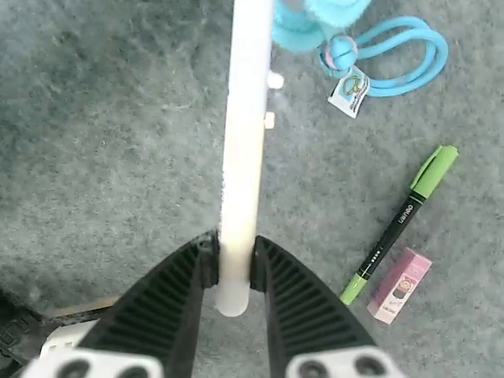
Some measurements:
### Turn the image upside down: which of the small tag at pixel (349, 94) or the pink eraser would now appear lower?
the small tag

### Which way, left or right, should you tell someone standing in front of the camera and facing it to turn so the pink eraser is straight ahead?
left

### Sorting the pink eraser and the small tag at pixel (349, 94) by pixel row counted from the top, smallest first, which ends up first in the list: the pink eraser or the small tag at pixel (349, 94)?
the small tag

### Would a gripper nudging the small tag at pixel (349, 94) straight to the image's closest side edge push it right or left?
right

